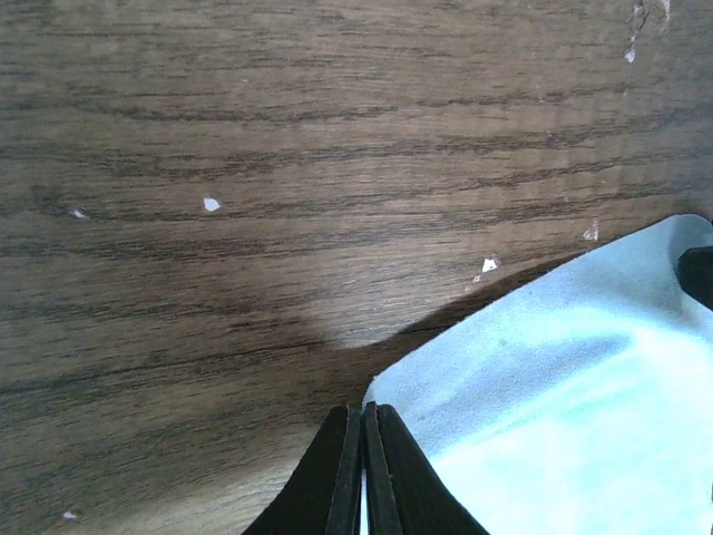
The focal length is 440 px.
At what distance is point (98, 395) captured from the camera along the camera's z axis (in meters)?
0.089

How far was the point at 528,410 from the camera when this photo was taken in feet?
0.401

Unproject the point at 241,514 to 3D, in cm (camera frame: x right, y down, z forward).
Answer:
(-2.9, 5.8, 10.4)

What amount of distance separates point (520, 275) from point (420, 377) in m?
0.038

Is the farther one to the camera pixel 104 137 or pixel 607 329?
pixel 607 329

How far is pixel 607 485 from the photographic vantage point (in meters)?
0.140

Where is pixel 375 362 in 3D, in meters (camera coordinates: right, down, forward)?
(0.004, 0.022, 0.107)

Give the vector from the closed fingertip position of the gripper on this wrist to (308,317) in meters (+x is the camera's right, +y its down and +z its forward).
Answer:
(-0.013, -0.024, 0.005)

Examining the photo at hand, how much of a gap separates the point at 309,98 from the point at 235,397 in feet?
0.221

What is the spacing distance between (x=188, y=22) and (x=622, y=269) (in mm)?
126

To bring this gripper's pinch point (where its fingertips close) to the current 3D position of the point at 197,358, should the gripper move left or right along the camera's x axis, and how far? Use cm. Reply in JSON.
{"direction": "left", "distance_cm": 3.6}

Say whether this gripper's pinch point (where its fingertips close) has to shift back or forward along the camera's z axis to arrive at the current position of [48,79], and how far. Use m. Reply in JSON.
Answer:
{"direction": "back", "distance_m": 0.017}

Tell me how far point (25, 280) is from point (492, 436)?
117 mm

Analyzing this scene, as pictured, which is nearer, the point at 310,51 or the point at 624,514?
the point at 310,51

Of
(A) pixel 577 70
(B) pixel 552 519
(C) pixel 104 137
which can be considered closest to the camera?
(C) pixel 104 137

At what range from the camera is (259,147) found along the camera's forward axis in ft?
0.297

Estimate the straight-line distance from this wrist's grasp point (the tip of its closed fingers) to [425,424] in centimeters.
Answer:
2.5

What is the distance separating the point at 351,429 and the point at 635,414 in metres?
0.107

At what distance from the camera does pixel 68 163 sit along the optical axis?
0.081 m

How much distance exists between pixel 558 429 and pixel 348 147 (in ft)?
0.334

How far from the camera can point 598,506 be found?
0.141 metres

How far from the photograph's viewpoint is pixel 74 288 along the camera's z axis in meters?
0.085

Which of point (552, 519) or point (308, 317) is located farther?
point (552, 519)

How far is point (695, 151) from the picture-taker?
0.127 metres

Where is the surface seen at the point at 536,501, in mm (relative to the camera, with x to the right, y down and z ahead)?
(54, 70, 132)

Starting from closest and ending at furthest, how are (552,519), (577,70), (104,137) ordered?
1. (104,137)
2. (577,70)
3. (552,519)

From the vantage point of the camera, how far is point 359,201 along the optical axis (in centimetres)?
9.9
